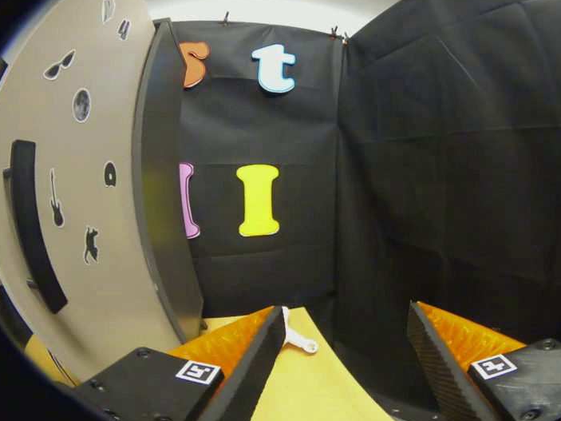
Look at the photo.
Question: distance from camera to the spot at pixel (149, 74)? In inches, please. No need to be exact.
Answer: approx. 15 inches

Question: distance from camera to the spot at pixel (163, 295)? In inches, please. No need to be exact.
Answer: approx. 18 inches

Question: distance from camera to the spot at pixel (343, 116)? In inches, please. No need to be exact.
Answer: approx. 40 inches

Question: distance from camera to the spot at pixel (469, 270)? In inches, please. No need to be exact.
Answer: approx. 19 inches

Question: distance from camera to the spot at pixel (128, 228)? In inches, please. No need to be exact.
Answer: approx. 15 inches

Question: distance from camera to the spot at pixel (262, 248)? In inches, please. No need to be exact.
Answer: approx. 40 inches

